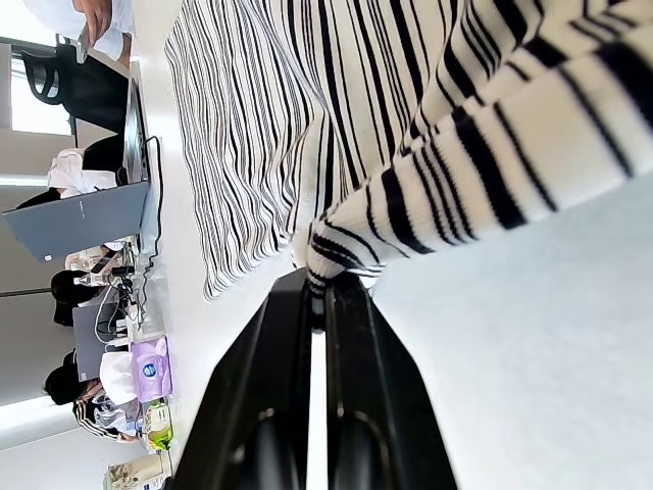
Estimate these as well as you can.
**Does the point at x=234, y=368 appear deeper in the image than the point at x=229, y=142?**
no

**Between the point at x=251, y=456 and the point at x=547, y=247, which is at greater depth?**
point at x=547, y=247

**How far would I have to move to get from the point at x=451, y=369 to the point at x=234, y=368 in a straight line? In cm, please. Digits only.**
9.4

